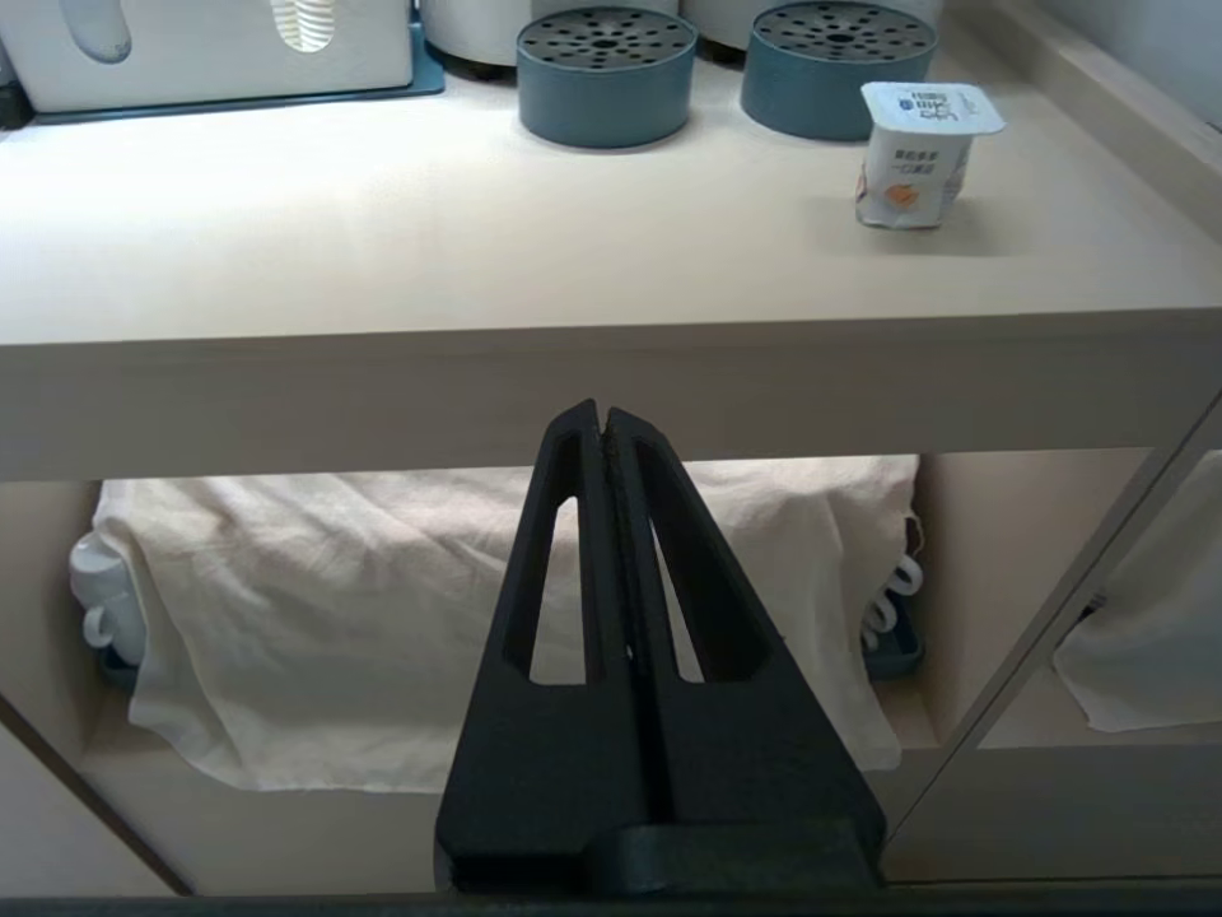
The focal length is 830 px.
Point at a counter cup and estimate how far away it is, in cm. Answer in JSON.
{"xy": [920, 152], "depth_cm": 42.8}
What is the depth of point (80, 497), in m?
0.778
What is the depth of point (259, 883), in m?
0.983
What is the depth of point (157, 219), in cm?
49.1
